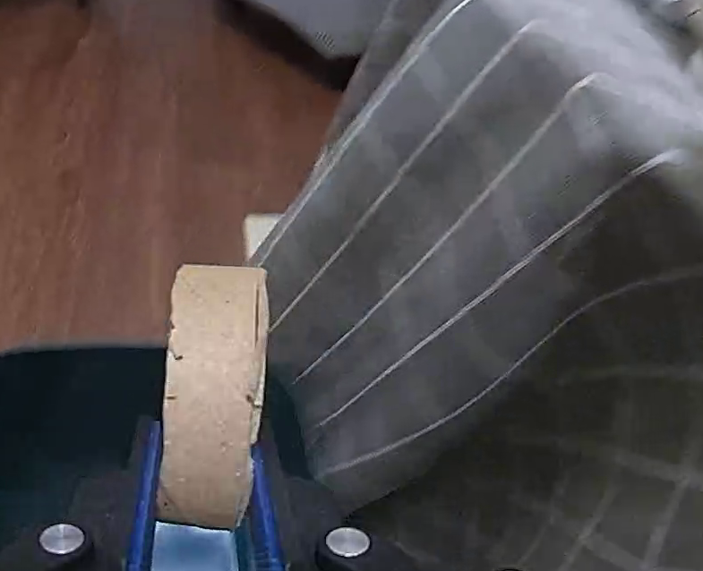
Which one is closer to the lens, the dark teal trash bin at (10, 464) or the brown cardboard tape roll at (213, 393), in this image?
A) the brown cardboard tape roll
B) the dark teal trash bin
A)
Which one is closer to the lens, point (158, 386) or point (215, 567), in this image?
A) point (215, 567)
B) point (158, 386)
B)
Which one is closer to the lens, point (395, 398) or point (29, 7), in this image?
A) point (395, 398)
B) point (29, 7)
A)
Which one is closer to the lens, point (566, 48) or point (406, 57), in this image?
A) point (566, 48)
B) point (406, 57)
A)
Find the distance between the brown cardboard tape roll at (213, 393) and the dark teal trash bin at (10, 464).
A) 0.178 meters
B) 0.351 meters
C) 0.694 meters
B)
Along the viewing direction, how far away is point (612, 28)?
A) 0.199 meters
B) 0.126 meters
A)
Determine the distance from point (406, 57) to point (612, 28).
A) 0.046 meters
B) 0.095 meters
B)
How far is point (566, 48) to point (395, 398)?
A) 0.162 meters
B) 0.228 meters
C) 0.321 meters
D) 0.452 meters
A)
